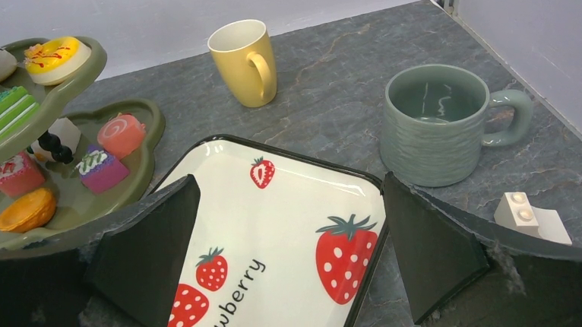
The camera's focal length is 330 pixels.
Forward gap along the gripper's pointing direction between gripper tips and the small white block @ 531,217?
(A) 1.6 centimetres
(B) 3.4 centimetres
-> B
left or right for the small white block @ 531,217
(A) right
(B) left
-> A
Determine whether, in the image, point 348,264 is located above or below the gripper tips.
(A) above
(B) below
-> B
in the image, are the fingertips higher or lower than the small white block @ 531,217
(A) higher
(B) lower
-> A
